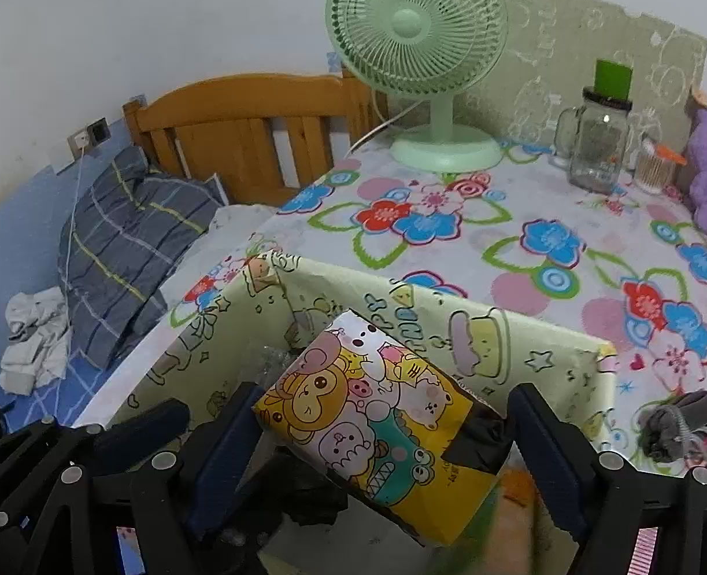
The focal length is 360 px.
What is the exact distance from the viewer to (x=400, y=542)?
15.6 cm

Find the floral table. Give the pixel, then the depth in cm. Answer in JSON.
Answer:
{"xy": [563, 243], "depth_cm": 32.6}

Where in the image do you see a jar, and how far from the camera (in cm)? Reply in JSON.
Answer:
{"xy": [600, 139], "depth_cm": 34.9}

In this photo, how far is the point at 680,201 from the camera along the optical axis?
37.1 centimetres

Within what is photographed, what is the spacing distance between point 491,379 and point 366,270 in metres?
0.18

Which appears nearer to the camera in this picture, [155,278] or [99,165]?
[155,278]

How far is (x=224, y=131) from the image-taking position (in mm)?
812

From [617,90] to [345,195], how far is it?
1.265 feet

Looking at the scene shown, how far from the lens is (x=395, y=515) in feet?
0.28

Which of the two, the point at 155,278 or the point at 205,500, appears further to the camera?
the point at 155,278

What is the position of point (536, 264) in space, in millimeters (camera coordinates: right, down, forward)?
(174, -22, 308)

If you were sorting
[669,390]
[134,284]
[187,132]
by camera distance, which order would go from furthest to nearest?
[187,132] > [134,284] > [669,390]

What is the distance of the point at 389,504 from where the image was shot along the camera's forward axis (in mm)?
86

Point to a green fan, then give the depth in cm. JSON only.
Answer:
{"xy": [418, 29], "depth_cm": 30.5}

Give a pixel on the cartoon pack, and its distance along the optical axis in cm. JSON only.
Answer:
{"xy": [384, 428], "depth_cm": 9.5}

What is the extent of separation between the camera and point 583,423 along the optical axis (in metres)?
0.12

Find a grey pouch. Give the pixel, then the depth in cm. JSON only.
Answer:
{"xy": [678, 423], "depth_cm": 13.9}

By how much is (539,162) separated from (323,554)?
554 millimetres

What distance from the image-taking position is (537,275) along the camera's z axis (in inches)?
11.70

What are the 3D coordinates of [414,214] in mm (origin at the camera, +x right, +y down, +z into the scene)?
(68, -83, 393)

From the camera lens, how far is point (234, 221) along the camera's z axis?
0.63 m

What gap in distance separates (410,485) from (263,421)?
4.7 cm
